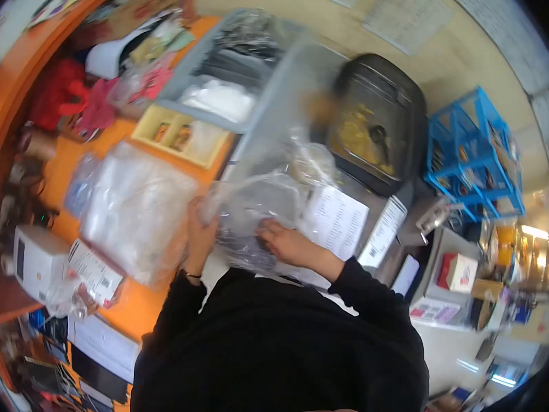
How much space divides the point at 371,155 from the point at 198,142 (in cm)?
47.3

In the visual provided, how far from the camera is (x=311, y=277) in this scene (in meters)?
0.517

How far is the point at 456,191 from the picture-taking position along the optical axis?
23.31 inches

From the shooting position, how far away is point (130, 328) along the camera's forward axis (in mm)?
408

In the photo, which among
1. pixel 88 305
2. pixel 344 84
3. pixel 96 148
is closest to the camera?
pixel 88 305

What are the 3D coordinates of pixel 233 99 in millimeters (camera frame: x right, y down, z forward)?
(-100, -271, 484)

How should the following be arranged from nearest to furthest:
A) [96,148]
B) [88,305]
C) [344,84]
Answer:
[88,305]
[96,148]
[344,84]

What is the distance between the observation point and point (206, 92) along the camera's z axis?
0.476 metres

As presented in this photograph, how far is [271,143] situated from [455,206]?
0.709 metres

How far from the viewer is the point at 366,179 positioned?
0.561 metres

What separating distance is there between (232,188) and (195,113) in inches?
8.31

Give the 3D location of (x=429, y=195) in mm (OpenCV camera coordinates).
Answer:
(567, -35, 619)

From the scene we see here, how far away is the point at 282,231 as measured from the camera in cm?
39.9

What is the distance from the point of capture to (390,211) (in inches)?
22.45

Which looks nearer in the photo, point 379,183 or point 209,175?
point 209,175

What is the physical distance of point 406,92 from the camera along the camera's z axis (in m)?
0.525

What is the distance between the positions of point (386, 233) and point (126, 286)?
0.751 meters

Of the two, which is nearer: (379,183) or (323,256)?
(323,256)

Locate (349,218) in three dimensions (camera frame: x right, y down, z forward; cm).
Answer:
(19.7, 3.3, 53.6)

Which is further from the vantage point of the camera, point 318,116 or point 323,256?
point 318,116

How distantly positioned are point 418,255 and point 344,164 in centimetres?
38.6

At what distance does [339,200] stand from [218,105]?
39.4 centimetres

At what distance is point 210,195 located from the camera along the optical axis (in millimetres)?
420
